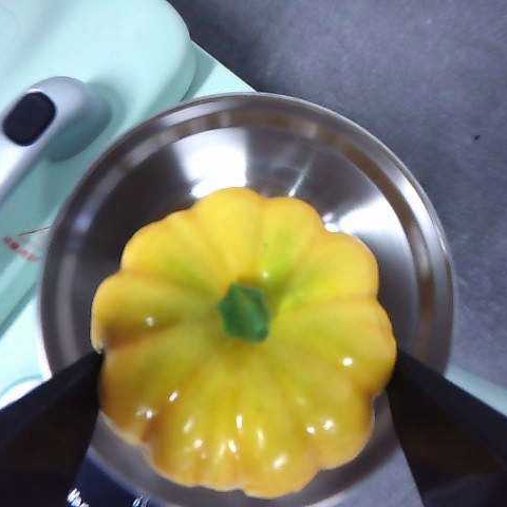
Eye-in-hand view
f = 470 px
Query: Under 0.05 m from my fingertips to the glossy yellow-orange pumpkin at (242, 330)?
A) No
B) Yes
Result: B) Yes
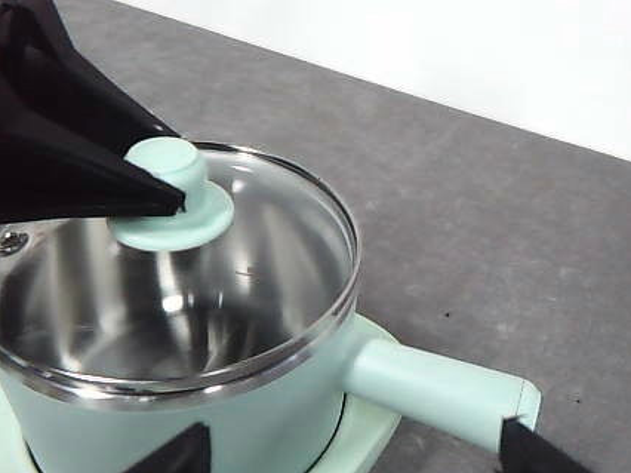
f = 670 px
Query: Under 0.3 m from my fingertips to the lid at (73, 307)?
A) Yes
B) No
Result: A) Yes
